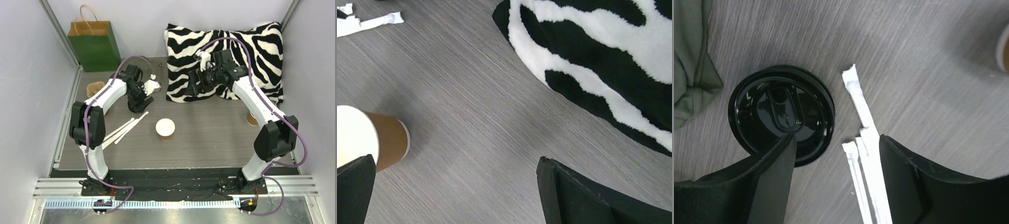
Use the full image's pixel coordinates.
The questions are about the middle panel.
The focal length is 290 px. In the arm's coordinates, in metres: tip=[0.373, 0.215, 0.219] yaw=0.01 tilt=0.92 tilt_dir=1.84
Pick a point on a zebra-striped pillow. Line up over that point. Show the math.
Zebra-striped pillow: at (624, 41)
Going straight down, the gripper lands at: (514, 146)
Error right in the image ≈ 0.098 m
Error up in the image ≈ 0.086 m
Image right, in the arm's axes = (cos(yaw), sin(yaw)) = (cos(0.01), sin(0.01)) = (1.000, 0.010)
Image up, in the arm's axes = (-sin(yaw), cos(yaw)) = (-0.010, 1.000)
Move = error right × image right + error up × image up = 0.098 × (1.000, 0.010) + 0.086 × (-0.010, 1.000) = (0.097, 0.087) m
New position = tip + move = (0.373, 0.215) + (0.097, 0.087) = (0.470, 0.302) m
Distance to move = √(0.097² + 0.087²) = 0.130 m
Lined up already (within 0.02 m)? 0.130 ≥ 0.02, so no
